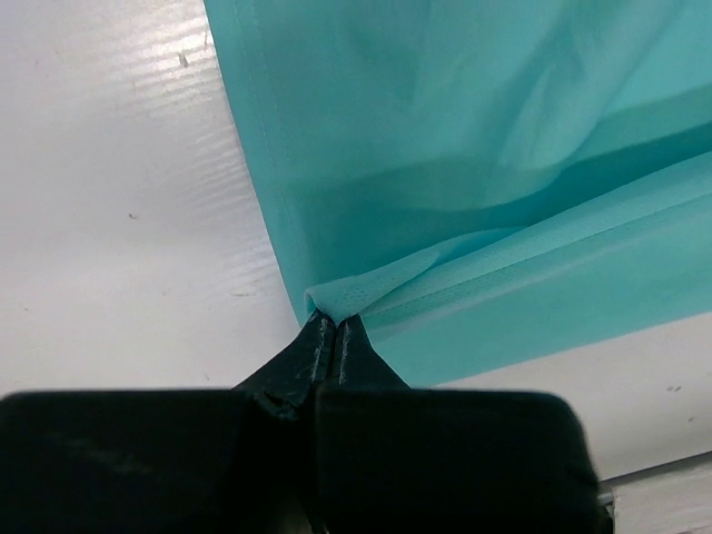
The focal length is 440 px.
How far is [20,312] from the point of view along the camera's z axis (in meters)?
0.20

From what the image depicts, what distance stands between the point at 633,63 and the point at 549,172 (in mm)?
48

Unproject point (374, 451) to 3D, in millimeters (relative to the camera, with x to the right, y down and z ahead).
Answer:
(1, 13, 31)

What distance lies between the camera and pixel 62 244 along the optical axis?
0.593ft

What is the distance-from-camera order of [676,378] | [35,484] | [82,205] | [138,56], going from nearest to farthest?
[35,484]
[138,56]
[82,205]
[676,378]

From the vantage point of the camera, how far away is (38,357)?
0.688ft

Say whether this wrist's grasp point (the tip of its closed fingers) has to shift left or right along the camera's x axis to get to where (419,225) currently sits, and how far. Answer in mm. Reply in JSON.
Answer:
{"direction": "right", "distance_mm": 33}

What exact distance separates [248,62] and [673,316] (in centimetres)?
24.3

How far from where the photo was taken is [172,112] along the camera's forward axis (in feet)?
0.52

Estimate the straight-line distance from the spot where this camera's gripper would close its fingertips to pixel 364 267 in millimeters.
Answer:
48

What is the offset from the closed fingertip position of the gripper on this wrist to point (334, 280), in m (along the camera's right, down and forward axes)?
(-0.003, -0.013, 0.034)

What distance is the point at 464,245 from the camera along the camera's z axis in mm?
188

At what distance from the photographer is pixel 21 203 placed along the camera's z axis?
170mm

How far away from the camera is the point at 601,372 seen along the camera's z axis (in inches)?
10.08

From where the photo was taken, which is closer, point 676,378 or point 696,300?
point 696,300

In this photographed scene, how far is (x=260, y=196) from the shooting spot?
178 mm

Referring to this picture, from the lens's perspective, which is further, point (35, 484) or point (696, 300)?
point (696, 300)

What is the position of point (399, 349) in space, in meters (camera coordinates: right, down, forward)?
(0.021, 0.038, 0.211)

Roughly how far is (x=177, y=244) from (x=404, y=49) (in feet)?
0.39

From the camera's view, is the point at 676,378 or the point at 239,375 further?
the point at 676,378

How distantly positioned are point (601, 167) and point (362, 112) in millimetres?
104

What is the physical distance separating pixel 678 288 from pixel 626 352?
49 mm

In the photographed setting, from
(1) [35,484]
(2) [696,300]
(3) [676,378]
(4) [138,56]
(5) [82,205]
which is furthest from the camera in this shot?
(3) [676,378]

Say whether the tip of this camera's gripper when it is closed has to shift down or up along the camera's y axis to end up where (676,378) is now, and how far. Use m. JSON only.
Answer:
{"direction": "down", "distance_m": 0.050}

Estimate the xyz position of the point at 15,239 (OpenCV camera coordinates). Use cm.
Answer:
(-14.0, -1.3, 17.8)

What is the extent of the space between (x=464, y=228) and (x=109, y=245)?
15.1cm

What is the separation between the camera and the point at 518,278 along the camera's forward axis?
19.0 cm
